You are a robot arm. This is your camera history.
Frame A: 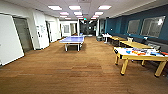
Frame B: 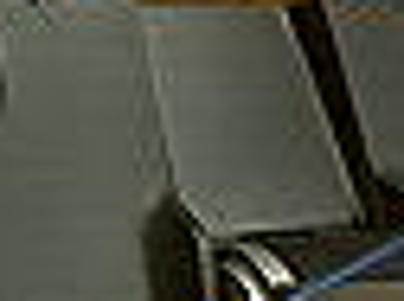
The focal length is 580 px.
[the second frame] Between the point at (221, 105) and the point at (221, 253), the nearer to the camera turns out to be the point at (221, 253).
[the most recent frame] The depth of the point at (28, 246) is 0.404 metres.
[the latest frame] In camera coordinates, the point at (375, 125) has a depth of 0.574 metres.
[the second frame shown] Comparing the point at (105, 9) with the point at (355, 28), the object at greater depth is the point at (355, 28).
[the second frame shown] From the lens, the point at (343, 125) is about 0.577 metres away.
